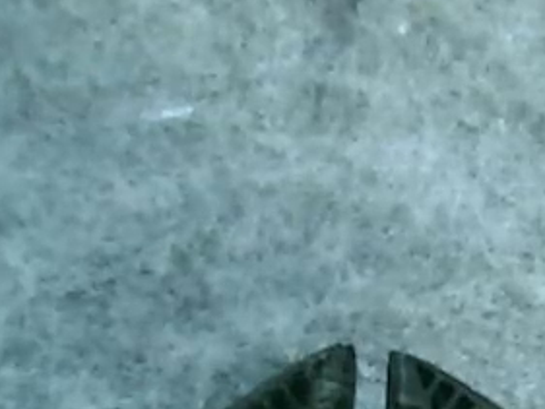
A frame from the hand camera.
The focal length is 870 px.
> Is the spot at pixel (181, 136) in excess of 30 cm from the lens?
no
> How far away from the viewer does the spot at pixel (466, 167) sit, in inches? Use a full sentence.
The estimated depth of the spot at pixel (466, 167) from the camera is 5.3 in.
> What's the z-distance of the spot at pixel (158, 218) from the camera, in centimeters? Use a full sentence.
The camera sees the spot at pixel (158, 218) at a depth of 13.7 cm.
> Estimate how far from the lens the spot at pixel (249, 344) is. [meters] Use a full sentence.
The range from the camera to the spot at pixel (249, 344) is 0.134 m.
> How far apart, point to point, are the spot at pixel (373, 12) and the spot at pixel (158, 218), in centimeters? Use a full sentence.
The spot at pixel (373, 12) and the spot at pixel (158, 218) are 4.6 cm apart.
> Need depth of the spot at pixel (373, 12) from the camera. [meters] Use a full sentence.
The spot at pixel (373, 12) sits 0.139 m from the camera.
